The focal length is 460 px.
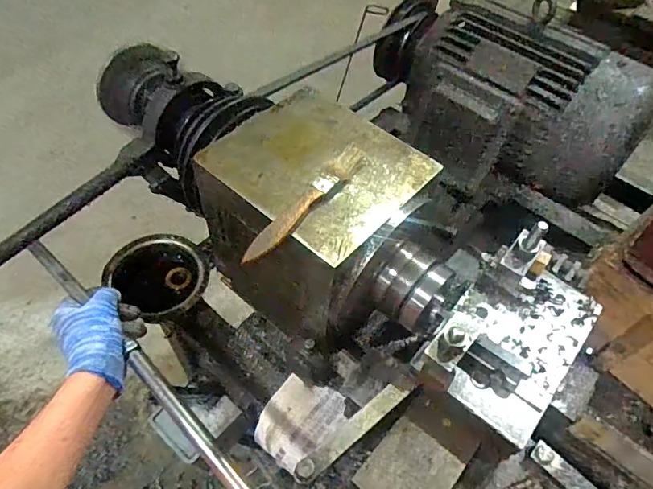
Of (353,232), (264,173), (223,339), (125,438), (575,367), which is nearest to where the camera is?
(353,232)

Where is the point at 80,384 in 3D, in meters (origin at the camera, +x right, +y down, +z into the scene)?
(-0.224, 0.127, 0.423)

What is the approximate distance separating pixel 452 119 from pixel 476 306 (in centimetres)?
25.9

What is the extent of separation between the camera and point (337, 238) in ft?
1.229

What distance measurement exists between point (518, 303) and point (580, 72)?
0.308m

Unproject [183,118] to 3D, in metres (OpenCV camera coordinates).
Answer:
(-0.167, -0.147, 0.540)

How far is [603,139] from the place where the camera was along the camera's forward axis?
21.49 inches

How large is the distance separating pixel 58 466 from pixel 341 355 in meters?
0.269

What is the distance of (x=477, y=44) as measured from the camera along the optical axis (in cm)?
60.3

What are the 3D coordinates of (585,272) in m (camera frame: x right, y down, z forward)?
(0.287, 0.031, 0.514)

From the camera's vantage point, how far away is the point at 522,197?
0.836m

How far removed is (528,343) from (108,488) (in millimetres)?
1155

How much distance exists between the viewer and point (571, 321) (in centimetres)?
44.9

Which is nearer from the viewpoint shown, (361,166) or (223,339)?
(361,166)

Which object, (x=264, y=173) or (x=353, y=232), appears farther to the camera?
(x=264, y=173)

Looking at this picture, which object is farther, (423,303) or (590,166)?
(590,166)

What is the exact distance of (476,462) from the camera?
0.411m

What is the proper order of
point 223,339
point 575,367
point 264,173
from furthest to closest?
point 223,339
point 575,367
point 264,173

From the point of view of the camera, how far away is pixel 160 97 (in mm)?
518

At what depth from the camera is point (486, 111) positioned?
1.805 feet

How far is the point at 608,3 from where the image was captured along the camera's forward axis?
108.0 cm

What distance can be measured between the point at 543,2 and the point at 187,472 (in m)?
1.248

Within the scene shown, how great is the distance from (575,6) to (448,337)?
1126 millimetres
